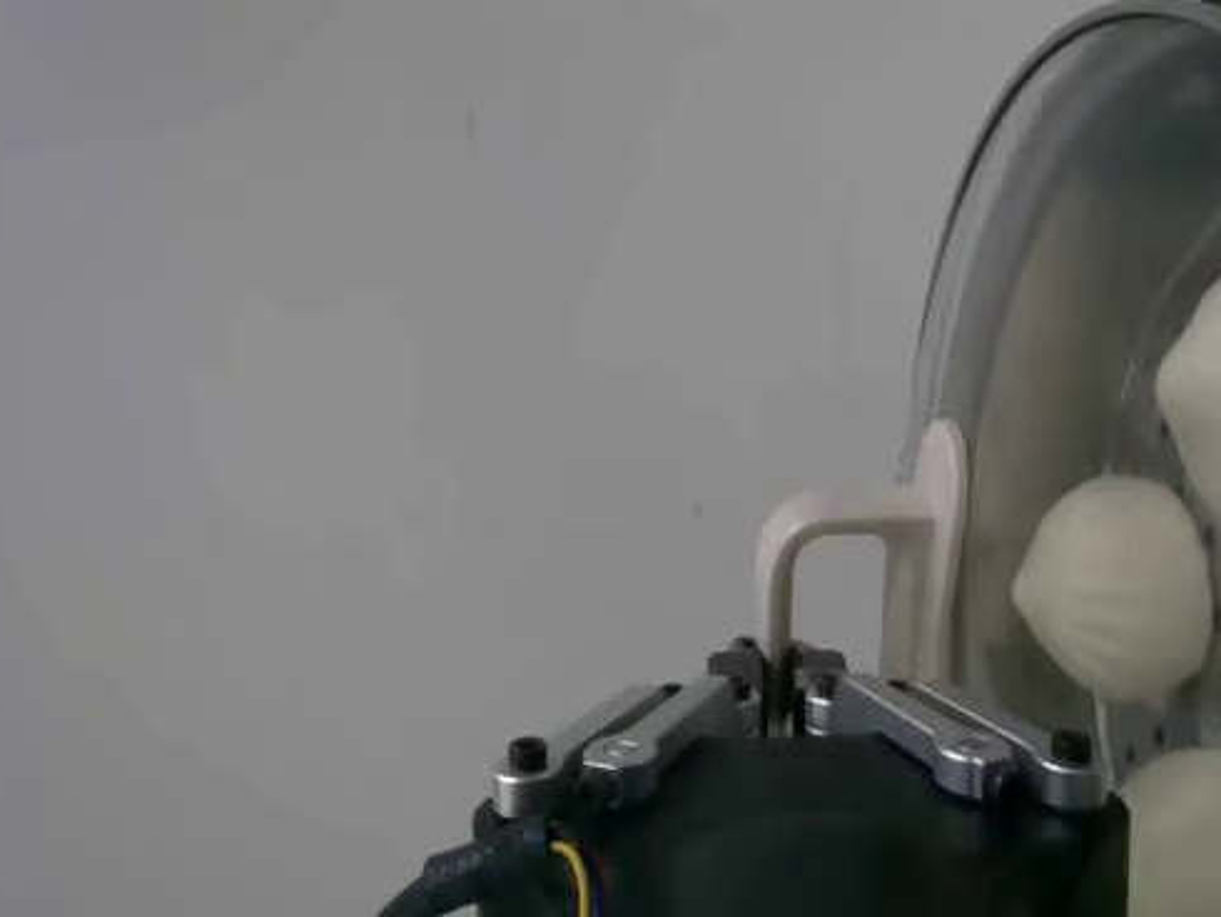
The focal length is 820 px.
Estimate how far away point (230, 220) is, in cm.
48.3
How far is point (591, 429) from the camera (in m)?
0.503
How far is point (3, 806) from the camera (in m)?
0.562
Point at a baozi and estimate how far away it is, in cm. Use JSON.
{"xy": [1112, 599], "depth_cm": 26.3}
